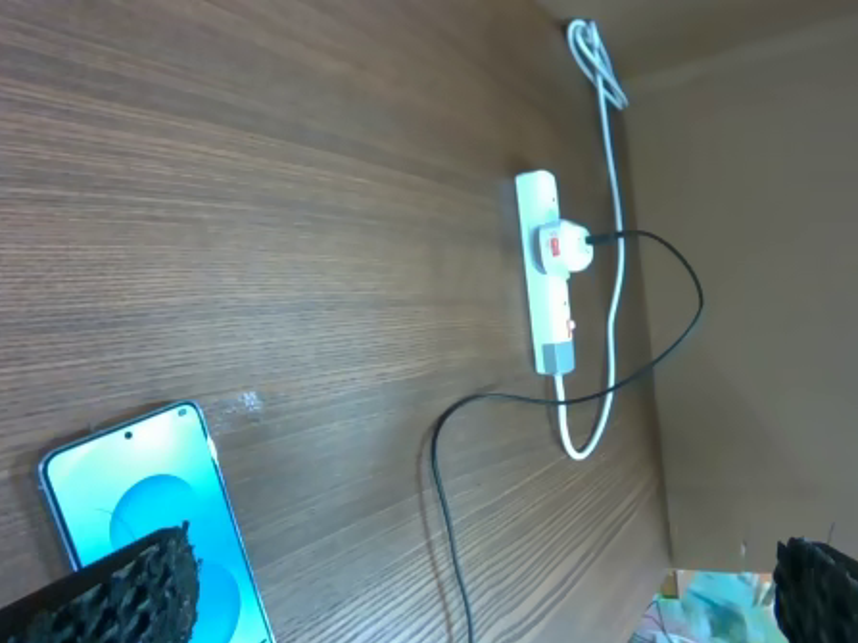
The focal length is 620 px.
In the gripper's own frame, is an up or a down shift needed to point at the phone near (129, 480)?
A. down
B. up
A

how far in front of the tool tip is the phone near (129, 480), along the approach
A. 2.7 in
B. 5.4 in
B

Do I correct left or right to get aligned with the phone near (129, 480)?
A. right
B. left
B

